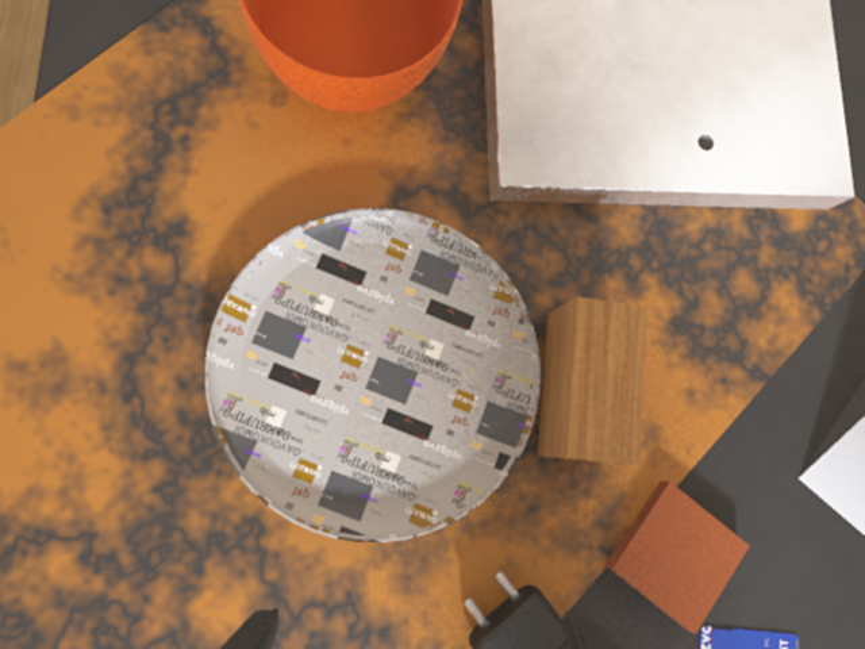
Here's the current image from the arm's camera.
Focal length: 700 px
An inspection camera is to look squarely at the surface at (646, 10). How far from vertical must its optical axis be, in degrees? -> Roughly 0°.
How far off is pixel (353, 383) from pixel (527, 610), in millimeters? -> Roughly 133 mm.
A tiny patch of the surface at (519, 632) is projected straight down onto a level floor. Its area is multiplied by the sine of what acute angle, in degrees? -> Roughly 90°.
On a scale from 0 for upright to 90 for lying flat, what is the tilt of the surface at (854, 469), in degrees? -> Roughly 66°.
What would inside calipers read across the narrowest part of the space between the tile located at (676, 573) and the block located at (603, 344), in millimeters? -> Roughly 31 mm.
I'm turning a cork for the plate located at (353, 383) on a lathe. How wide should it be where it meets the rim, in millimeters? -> Roughly 159 mm.
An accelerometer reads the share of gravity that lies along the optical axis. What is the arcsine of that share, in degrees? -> Roughly 77°.
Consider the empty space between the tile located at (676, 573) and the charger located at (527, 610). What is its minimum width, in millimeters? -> Roughly 36 mm.
